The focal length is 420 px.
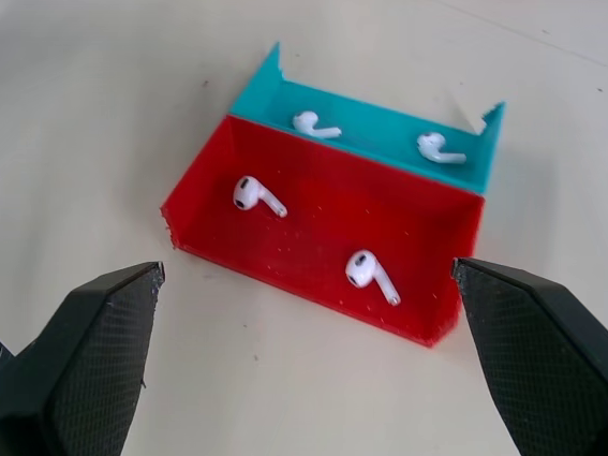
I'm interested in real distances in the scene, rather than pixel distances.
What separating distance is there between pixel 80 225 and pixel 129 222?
0.03 meters

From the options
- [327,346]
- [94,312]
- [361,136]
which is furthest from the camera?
[361,136]

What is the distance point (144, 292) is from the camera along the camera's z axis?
8.9 cm

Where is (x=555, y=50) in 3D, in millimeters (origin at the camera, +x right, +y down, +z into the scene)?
(196, -138, 337)

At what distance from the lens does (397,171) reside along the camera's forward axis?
0.767ft

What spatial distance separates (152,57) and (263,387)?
0.26 metres

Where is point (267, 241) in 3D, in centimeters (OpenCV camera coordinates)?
(-2.1, 0.8, 24.4)

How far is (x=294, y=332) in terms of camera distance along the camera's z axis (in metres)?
0.23

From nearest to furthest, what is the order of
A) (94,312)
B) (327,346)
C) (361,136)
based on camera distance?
(94,312) < (327,346) < (361,136)

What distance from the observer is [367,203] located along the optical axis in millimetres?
257

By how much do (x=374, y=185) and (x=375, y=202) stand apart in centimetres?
1.3

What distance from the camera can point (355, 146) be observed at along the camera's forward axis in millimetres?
279

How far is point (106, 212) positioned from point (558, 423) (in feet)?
0.84

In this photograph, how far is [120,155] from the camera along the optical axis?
0.28m

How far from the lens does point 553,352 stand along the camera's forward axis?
0.220 ft

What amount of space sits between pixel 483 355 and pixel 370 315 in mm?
134

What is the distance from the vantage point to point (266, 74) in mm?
288

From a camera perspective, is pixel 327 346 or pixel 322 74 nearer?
pixel 327 346

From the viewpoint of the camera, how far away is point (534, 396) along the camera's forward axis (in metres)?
0.07

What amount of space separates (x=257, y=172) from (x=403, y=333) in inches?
5.10

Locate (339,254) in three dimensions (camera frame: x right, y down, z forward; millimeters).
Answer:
(20, 15, 241)

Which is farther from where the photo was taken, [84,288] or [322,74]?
[322,74]

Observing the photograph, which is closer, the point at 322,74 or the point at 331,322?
the point at 331,322
